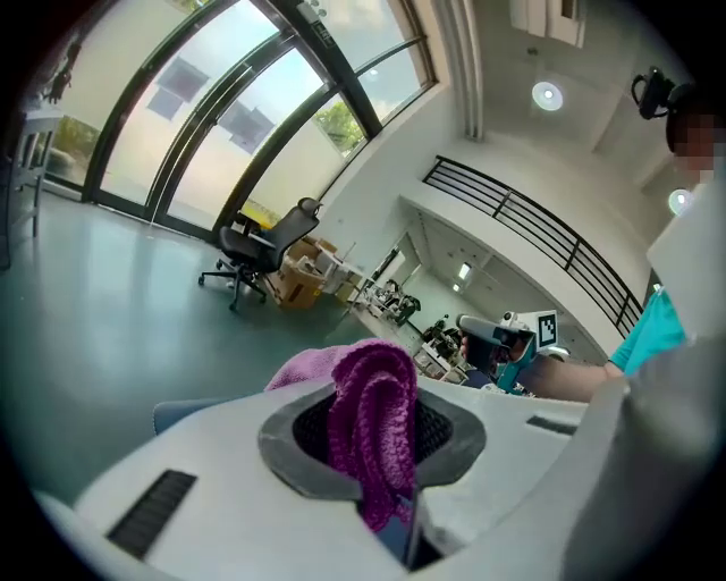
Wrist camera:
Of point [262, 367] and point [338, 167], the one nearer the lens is point [262, 367].
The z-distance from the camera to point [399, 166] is 2.7m.
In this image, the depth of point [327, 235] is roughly 2.7m.
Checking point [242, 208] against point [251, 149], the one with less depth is point [251, 149].
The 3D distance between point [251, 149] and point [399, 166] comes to 2.4m.
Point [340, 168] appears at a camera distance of 2.4m.
